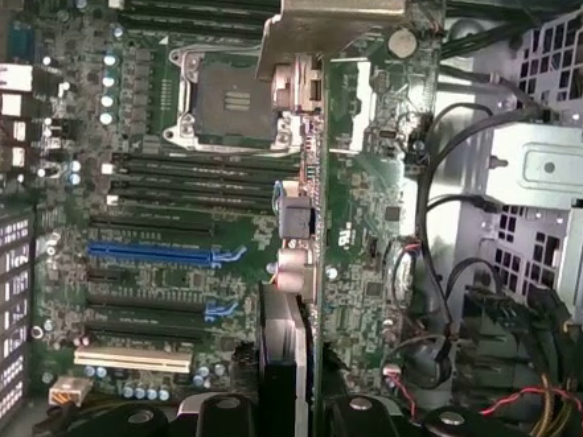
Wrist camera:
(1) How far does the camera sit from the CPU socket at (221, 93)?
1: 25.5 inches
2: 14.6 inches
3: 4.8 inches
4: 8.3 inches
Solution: 2: 14.6 inches
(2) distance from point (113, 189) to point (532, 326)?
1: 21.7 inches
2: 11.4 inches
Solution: 2: 11.4 inches
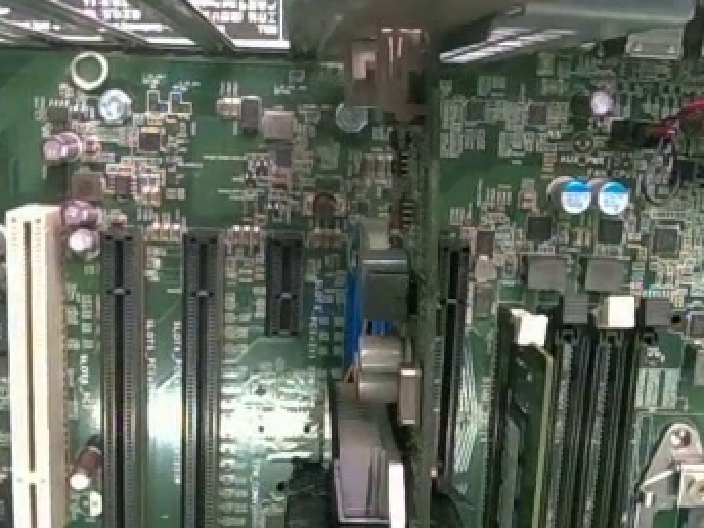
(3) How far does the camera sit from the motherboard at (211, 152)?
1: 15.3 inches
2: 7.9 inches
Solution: 2: 7.9 inches
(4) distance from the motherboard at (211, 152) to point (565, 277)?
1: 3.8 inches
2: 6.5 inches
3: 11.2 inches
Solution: 1: 3.8 inches
